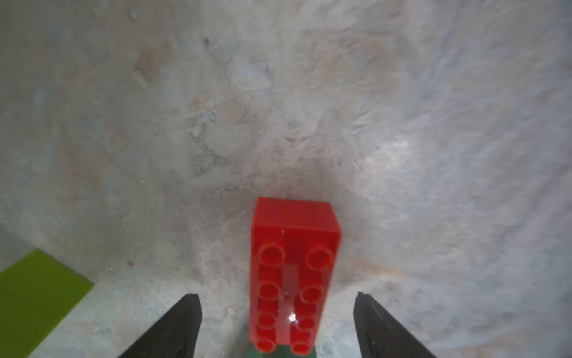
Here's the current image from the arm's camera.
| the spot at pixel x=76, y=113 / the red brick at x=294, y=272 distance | 3.7 inches |
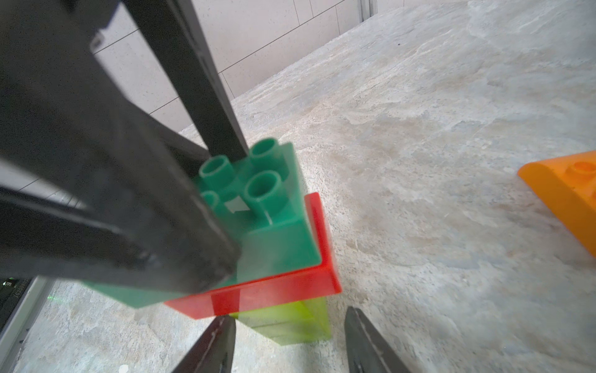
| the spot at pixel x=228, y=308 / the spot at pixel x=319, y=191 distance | 5.4 inches |
